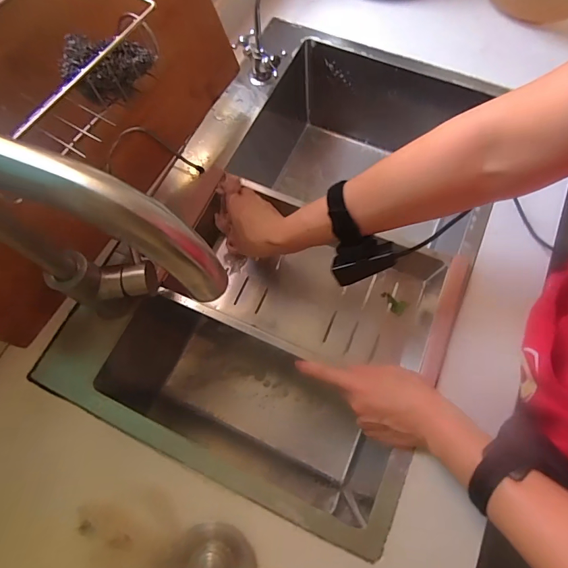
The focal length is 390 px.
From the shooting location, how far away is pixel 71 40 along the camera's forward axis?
29.6 centimetres

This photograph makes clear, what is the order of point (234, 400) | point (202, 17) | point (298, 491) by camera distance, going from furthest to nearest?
point (234, 400) → point (298, 491) → point (202, 17)

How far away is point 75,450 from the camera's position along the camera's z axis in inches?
19.48

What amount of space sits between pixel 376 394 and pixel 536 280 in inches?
10.72

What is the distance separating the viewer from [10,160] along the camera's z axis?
0.164 meters

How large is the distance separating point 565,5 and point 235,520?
0.858 m

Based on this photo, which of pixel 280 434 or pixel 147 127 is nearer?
pixel 147 127

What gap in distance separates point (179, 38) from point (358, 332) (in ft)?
1.430

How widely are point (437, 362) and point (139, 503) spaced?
0.365 m

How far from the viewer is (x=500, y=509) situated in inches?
12.78

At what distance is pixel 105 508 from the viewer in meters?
0.429

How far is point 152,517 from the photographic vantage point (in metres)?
0.418

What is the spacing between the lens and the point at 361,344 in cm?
54.2

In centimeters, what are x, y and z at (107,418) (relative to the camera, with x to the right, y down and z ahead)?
(-20.1, 15.3, 47.0)

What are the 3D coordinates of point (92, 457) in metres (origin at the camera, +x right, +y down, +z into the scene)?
(-0.220, 0.198, 0.477)

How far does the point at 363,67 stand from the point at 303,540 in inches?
27.52

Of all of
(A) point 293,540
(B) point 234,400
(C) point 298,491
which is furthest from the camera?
(B) point 234,400

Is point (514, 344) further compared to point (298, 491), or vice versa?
point (298, 491)

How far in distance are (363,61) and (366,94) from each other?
0.225 feet

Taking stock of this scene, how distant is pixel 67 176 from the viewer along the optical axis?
6.32 inches

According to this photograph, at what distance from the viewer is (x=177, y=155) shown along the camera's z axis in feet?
1.744

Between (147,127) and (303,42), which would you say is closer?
(147,127)

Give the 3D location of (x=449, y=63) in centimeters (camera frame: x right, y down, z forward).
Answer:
(29.6, -39.6, 66.9)
